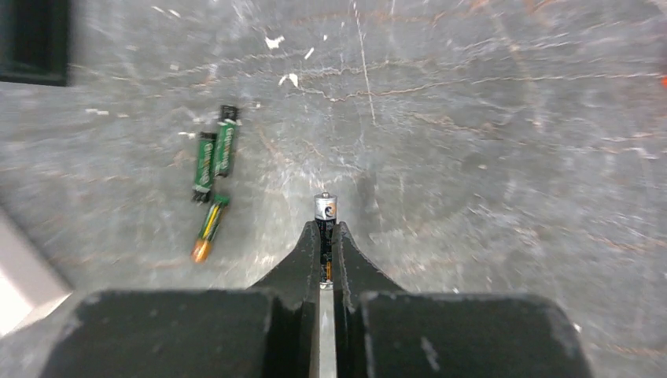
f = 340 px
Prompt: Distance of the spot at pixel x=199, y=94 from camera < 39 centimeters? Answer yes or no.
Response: yes

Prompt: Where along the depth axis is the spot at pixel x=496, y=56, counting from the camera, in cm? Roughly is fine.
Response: 19 centimeters

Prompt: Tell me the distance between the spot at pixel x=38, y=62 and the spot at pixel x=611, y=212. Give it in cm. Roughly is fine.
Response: 34 centimeters

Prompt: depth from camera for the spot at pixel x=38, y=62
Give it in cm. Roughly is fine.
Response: 20 centimeters

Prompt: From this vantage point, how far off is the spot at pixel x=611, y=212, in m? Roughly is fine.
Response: 0.19 meters

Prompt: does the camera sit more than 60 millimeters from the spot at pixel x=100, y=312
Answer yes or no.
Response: no

